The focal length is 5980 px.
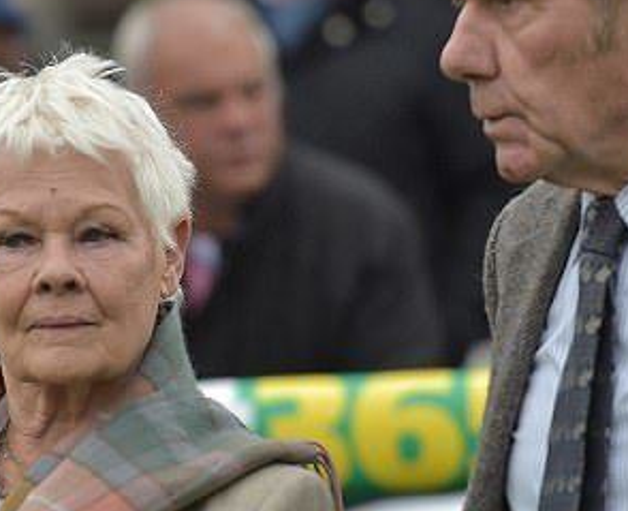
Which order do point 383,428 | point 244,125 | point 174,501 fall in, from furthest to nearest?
point 244,125 → point 383,428 → point 174,501

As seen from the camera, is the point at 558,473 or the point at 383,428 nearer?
the point at 558,473

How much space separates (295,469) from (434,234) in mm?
7288

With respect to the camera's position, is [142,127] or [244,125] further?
[244,125]

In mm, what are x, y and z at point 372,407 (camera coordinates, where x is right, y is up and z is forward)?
(94, -242, 9538)

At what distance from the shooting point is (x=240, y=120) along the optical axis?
12.4m

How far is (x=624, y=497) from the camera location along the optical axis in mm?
7211

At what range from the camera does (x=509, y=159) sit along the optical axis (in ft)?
23.8

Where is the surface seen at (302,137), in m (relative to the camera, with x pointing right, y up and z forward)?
(-0.03, 0.29, 14.54)

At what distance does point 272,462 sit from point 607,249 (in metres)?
0.52

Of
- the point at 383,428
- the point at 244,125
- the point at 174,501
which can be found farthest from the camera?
the point at 244,125

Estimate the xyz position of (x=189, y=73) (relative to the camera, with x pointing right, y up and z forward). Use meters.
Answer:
(-0.26, 0.38, 12.58)

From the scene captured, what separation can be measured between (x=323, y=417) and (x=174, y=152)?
86.2 inches

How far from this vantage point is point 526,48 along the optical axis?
23.6 ft

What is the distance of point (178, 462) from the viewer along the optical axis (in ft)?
23.4

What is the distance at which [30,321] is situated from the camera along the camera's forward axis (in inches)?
285

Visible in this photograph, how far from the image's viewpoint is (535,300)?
7.62m

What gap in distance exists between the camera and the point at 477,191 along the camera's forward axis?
14.3 m

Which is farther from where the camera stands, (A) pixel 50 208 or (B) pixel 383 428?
(B) pixel 383 428

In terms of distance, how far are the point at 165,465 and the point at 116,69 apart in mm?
639

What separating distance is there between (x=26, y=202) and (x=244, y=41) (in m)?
5.40

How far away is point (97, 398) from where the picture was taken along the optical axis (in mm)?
7380

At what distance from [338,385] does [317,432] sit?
124mm
